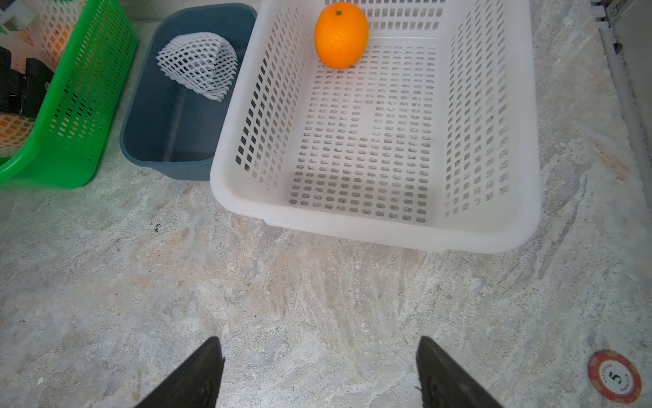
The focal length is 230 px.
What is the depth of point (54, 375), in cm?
28.7
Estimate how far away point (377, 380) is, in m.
0.24
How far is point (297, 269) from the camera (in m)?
0.28
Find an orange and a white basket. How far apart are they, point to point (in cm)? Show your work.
Orange: at (342, 24), depth ≈ 30.0 cm
White basket: at (390, 150), depth ≈ 30.0 cm
Offset across the image ≈ 16.6 cm
Depth offset = 30.0 − 30.0 = 0.0 cm
Straight-line distance = √(offset across the image² + depth offset²) = √(16.6² + 0.0²) = 16.6 cm
